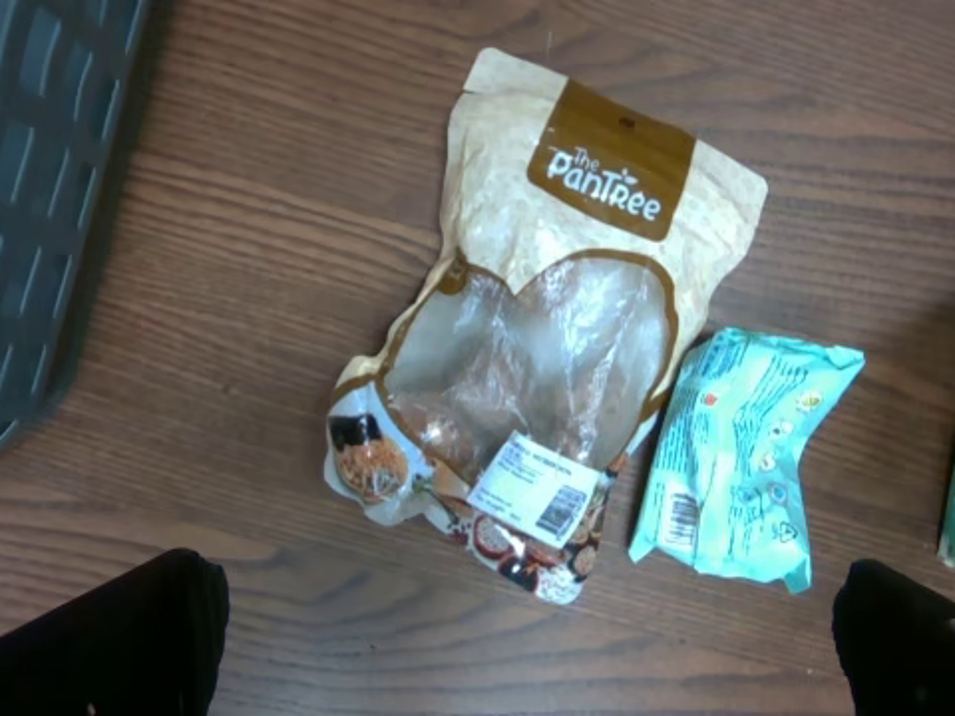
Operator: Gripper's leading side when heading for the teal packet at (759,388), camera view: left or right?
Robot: right
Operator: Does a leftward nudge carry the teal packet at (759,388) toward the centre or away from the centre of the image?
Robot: toward the centre
